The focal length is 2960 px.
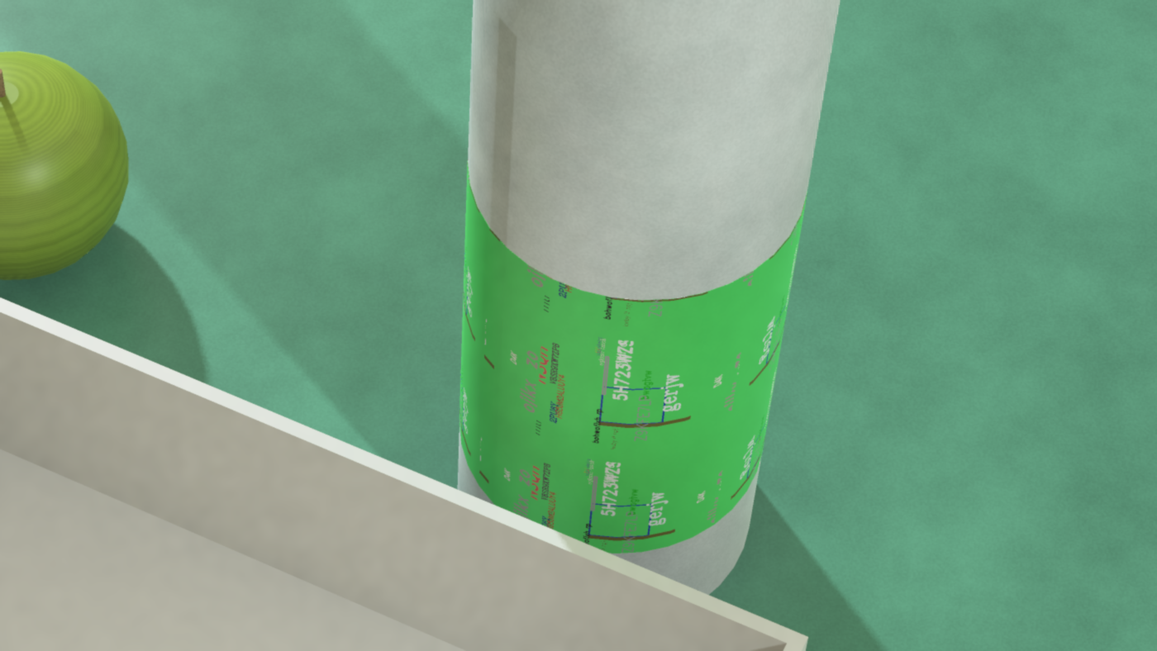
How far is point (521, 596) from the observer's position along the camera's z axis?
0.81 metres

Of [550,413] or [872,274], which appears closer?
[550,413]

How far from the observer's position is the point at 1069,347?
36.68 inches

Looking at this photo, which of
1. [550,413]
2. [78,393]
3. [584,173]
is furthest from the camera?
[78,393]

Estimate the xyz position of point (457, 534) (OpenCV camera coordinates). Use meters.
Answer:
(-0.033, 0.057, 0.805)

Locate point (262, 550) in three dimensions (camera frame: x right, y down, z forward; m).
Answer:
(-0.092, 0.065, 0.859)

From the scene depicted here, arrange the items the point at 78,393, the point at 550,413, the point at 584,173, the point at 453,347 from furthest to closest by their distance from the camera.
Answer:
the point at 453,347 > the point at 78,393 > the point at 550,413 > the point at 584,173

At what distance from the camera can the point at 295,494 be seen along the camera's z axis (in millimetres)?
827

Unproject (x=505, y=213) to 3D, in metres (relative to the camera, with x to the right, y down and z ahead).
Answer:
(-0.018, -0.028, 0.736)

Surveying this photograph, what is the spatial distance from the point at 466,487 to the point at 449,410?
0.06 metres

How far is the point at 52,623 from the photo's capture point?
2.782ft

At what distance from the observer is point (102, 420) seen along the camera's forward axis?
0.84 meters

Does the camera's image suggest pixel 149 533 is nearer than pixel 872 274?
Yes

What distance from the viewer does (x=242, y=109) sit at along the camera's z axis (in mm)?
975

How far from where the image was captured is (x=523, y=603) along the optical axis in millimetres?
816

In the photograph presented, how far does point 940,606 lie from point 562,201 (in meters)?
0.22

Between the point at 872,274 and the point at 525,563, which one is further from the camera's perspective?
the point at 872,274

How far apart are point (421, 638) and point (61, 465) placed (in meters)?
0.12

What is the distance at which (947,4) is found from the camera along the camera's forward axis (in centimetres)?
102.1

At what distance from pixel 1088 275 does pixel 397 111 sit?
23.2 centimetres

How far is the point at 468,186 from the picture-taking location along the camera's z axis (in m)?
0.76

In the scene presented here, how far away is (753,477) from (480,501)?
3.61 inches

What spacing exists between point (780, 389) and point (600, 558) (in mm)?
149
